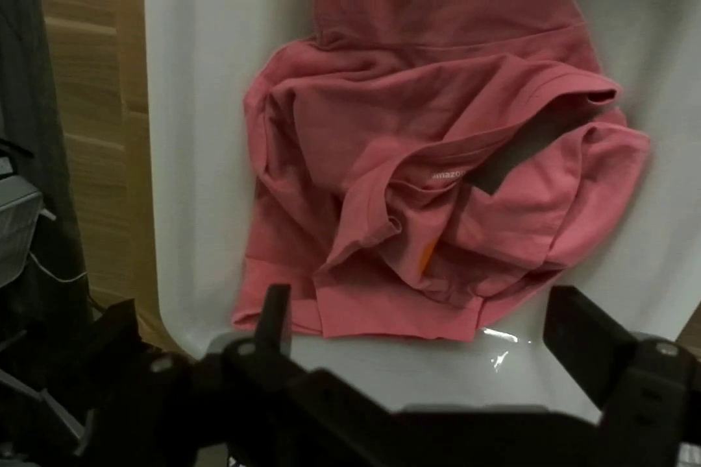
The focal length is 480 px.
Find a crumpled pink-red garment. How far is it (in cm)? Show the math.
Location: (367, 130)
Edge pixels: (251, 163), (640, 174)
Size in the image = sqrt((640 - 251)^2 + (174 - 163)^2) = 389 px
Real size ≈ 22.4 cm
Depth = focal length * real size / size in the image = 480 * 22.4 / 389 = 27.6 cm
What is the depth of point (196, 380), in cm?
11.0
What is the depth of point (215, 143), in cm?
28.6
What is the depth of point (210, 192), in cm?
29.9
